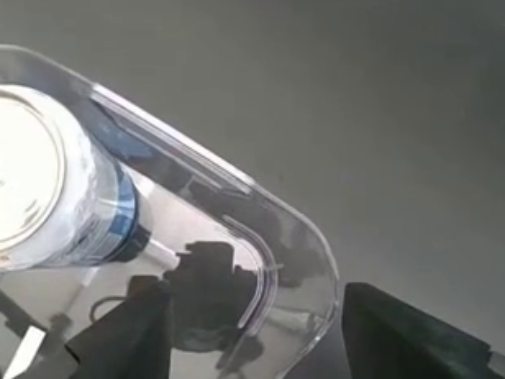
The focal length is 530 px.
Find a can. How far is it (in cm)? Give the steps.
Location: (20, 197)
Endpoints: (22, 87), (22, 268)
Span in the image = 268 - 87 = 181 px
True span ~ 6.0 cm
Depth = focal length * true span / span in the image = 530 * 6.0 / 181 = 17.6 cm
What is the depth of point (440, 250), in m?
0.299
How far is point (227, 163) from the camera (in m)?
0.303
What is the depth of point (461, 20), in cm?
31.1
